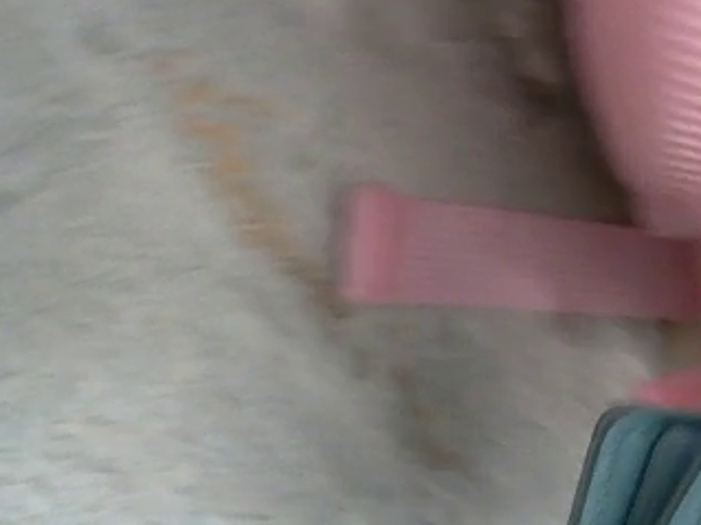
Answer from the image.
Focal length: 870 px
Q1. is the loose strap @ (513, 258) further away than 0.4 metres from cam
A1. No

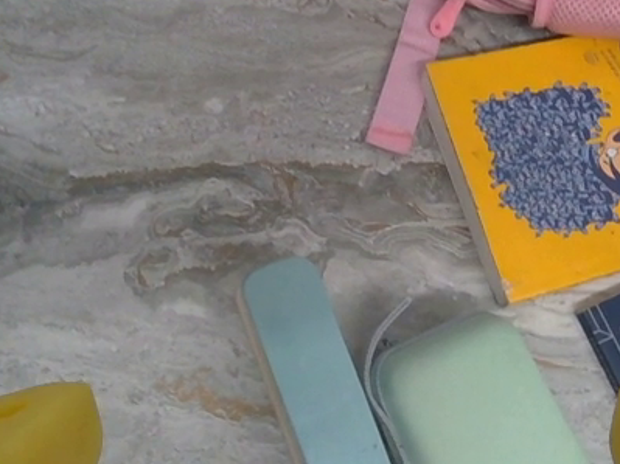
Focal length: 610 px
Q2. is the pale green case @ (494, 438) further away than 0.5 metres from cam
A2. No

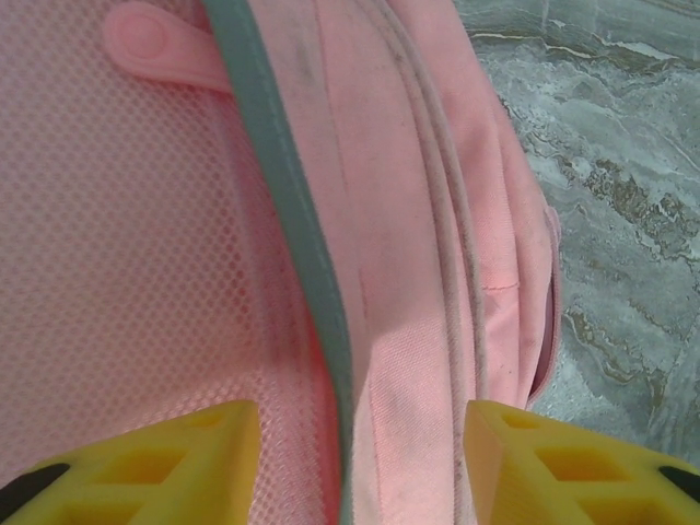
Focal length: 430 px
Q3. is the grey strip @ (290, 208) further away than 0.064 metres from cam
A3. Yes

